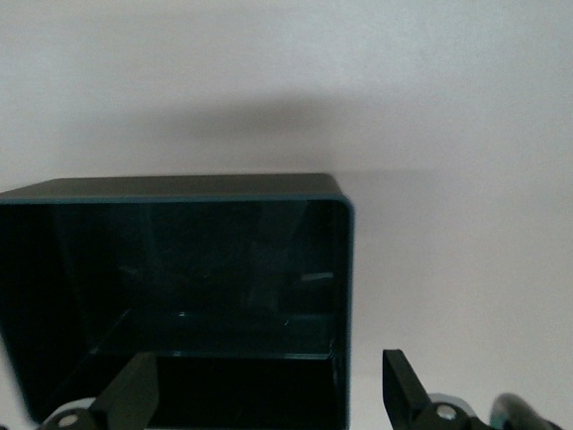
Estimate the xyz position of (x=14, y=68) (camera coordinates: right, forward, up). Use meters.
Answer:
(-0.261, 0.371, 0.140)

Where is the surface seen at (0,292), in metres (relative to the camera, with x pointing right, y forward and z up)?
(-0.234, 0.315, -0.064)

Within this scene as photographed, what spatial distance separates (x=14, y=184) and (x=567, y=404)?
0.684 m

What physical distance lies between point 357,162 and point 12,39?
1.134ft

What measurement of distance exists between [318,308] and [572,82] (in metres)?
0.326

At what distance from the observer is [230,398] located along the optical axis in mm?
369

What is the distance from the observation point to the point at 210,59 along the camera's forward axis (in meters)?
0.353

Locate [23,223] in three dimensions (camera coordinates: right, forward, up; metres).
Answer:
(-0.235, 0.344, -0.008)

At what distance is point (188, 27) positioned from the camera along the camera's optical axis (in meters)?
0.345

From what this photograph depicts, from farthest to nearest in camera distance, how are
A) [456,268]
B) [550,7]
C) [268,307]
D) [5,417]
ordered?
[5,417] → [268,307] → [456,268] → [550,7]

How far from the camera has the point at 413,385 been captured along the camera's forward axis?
0.118 m

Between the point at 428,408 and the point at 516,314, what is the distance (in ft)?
1.245

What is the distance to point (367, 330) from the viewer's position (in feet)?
1.438

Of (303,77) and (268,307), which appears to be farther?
(268,307)

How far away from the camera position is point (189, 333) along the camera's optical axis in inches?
17.37

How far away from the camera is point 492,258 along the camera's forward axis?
39.5cm

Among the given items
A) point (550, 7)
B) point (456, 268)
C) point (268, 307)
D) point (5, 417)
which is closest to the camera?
point (550, 7)

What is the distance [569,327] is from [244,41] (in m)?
0.457

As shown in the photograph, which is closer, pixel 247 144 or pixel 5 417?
pixel 247 144

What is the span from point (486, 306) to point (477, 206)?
0.119 meters

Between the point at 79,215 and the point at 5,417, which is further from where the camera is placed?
the point at 5,417

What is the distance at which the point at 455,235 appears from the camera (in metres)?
0.390

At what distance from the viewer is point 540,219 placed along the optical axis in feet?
1.234
